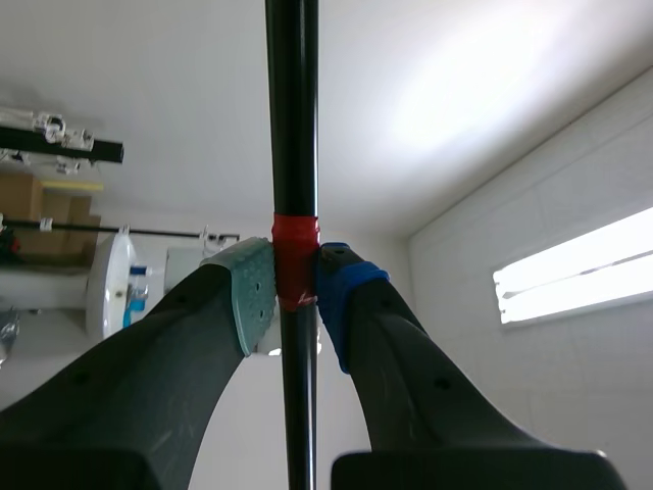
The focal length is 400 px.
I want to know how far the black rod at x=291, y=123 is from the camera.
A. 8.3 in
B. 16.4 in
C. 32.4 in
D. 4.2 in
D. 4.2 in
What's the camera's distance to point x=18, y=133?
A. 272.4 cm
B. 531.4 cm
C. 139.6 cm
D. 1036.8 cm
C. 139.6 cm
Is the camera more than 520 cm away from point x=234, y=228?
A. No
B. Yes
A. No
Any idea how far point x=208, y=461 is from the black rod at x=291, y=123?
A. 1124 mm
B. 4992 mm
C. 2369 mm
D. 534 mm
C. 2369 mm
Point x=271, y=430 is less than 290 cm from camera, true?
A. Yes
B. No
A. Yes
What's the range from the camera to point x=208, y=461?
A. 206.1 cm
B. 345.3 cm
A. 206.1 cm
